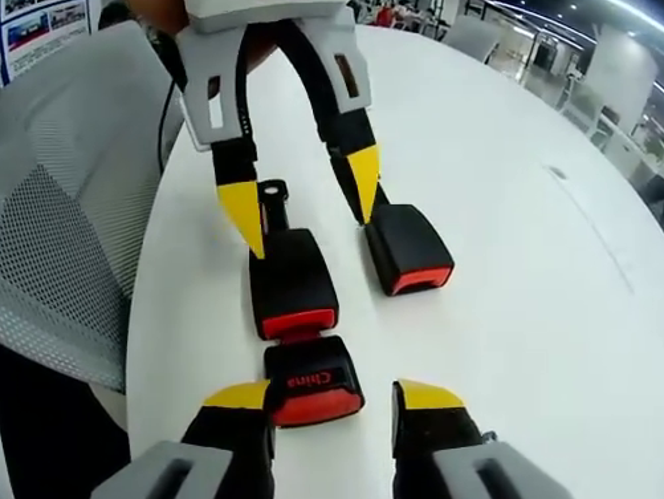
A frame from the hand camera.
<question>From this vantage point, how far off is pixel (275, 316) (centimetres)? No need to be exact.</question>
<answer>15 centimetres</answer>
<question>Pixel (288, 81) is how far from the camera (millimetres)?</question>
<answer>440 millimetres</answer>
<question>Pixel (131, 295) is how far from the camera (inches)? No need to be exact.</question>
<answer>7 inches</answer>
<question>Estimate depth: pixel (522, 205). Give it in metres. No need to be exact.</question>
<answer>0.30 metres</answer>
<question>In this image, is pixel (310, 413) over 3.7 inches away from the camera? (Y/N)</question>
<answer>Y</answer>
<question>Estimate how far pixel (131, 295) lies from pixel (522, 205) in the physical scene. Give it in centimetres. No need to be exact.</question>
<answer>44 centimetres</answer>
